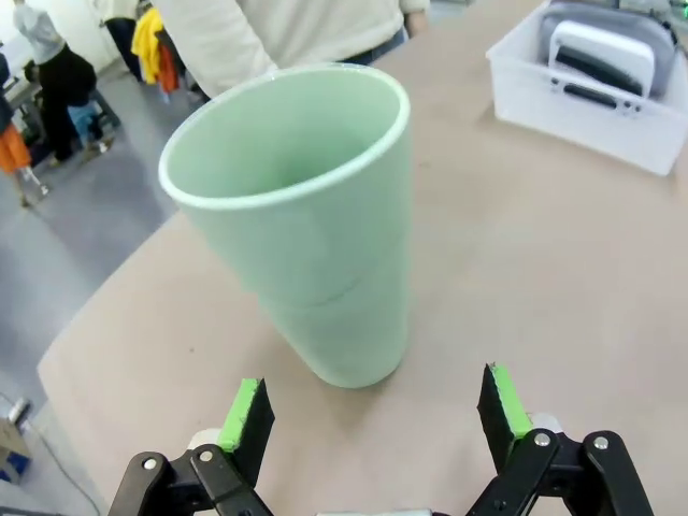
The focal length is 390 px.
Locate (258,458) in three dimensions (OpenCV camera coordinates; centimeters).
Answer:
(-3.0, 5.9, 11.4)

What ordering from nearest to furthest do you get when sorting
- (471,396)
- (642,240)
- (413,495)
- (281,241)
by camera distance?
(281,241) → (413,495) → (471,396) → (642,240)

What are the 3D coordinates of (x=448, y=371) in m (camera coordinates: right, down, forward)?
(0.057, 0.056, 0.219)

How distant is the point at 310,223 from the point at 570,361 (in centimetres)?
18.9

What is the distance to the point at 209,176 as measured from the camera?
0.146 metres

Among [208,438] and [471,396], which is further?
[471,396]

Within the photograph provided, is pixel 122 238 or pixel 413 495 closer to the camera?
pixel 413 495

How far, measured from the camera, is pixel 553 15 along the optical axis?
1.227ft

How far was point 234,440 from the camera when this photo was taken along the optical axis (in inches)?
3.96

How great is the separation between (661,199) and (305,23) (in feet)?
1.596

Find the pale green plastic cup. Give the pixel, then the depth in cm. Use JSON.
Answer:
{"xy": [312, 237], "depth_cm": 10.7}

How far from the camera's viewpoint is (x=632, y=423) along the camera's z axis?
0.569 ft

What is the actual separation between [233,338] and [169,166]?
164mm

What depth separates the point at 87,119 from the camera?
8.125 ft

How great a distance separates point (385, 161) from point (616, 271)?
0.225 meters

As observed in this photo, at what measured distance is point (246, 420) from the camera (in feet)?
0.364

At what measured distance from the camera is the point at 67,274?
5.999ft

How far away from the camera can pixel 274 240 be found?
0.106m
